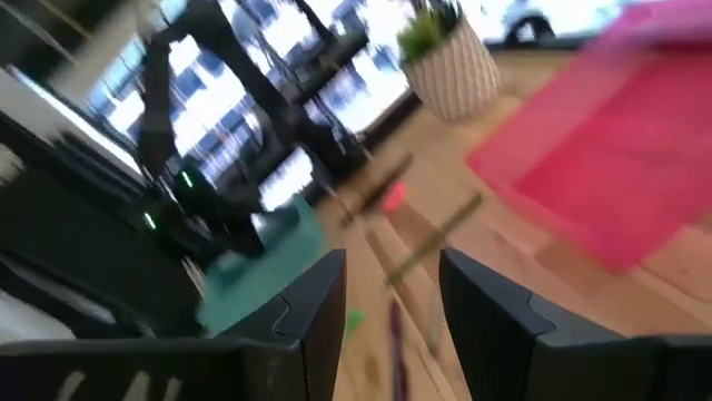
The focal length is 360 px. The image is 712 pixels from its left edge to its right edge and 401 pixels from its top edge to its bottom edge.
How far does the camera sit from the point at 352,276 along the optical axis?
524 millimetres

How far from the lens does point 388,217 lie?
1.848 ft

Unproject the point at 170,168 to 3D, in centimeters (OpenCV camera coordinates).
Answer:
(-28.2, -4.9, 53.0)

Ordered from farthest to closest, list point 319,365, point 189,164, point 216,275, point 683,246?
point 216,275, point 189,164, point 683,246, point 319,365

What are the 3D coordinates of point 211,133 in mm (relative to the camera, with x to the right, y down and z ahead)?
(-1339, -612, 3206)

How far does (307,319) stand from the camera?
64 millimetres

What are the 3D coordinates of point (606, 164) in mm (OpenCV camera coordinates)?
(242, -37, 357)

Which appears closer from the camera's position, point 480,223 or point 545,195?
point 545,195

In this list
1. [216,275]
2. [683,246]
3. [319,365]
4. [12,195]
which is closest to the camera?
[319,365]

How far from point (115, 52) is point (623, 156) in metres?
3.699

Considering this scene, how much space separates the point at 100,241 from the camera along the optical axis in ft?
7.560

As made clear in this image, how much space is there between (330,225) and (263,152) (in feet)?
1.784

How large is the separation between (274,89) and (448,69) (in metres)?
0.315

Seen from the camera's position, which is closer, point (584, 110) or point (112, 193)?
point (584, 110)

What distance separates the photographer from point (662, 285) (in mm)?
257

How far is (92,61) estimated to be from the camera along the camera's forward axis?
2.962 meters

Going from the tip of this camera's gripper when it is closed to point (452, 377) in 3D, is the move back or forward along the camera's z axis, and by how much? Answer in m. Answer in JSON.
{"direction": "forward", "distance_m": 0.207}

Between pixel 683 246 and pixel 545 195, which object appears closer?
pixel 683 246

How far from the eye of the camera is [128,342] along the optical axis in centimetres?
3.5

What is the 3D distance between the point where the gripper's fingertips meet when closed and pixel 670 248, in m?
0.273

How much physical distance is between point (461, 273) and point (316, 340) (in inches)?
1.60

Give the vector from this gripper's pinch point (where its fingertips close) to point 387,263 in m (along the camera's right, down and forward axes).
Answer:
(0.023, 0.064, 0.379)

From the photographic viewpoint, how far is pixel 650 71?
0.400 meters

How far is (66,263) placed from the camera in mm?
2270

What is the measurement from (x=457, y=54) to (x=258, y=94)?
0.352 metres

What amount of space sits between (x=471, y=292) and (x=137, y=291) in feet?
9.411

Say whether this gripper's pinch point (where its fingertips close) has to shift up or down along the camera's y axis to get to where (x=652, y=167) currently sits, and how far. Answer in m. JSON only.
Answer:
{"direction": "up", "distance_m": 0.049}
